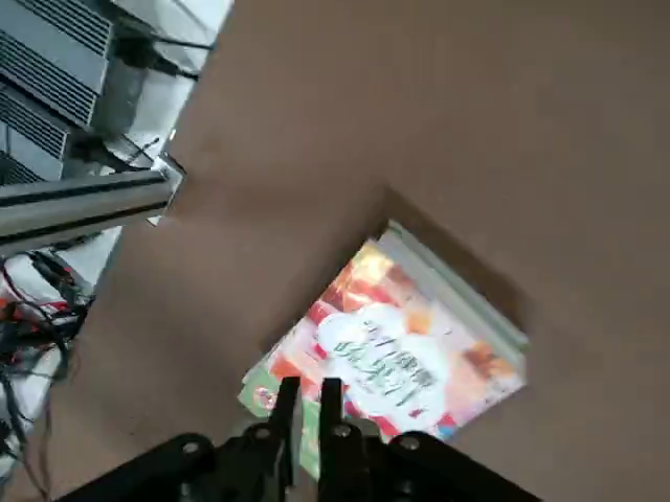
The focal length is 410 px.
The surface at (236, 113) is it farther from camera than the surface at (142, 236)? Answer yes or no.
no
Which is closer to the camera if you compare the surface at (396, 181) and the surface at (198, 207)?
the surface at (396, 181)
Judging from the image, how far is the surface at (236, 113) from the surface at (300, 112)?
7 centimeters
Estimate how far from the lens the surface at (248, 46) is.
39 centimeters
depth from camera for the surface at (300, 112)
39 centimeters
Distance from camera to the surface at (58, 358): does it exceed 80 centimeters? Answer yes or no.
no
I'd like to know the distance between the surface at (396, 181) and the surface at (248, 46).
19 centimeters
